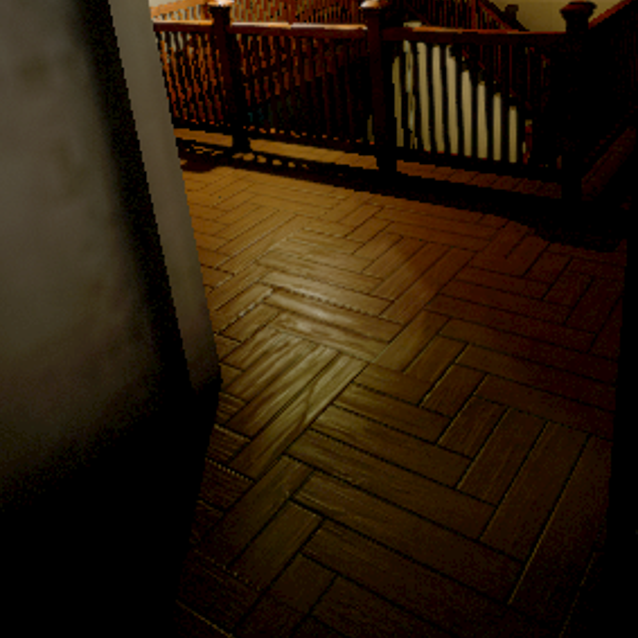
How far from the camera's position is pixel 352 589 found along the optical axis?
210 centimetres

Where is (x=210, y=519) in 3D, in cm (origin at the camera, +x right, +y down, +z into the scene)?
(-33, 60, 236)

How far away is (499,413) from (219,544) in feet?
3.38

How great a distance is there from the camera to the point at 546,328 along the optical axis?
298 centimetres

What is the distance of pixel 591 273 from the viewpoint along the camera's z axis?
10.8ft

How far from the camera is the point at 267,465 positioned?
99.3 inches

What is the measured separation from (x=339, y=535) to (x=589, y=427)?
0.92m

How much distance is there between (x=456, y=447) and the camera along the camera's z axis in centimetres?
249

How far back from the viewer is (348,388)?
9.20 feet

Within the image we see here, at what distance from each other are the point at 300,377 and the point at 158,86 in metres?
1.24

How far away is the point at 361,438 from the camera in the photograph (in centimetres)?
258

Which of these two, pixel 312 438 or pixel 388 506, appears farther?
pixel 312 438

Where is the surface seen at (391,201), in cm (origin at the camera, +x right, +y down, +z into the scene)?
(43, -70, 418)

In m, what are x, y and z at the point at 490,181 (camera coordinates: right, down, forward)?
(1.05, -0.84, 4.28)

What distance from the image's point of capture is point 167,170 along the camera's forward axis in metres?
2.39

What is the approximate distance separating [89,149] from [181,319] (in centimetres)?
71

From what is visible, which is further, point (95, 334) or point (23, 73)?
point (95, 334)

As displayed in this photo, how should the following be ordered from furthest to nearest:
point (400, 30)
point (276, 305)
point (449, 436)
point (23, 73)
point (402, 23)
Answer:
point (402, 23)
point (400, 30)
point (276, 305)
point (449, 436)
point (23, 73)

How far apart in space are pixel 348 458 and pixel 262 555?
0.44 metres

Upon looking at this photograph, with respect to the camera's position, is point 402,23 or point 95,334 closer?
point 95,334

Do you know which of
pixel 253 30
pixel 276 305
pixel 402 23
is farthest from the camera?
pixel 402 23

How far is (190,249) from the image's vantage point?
8.45 feet

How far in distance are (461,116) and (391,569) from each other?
8.94ft
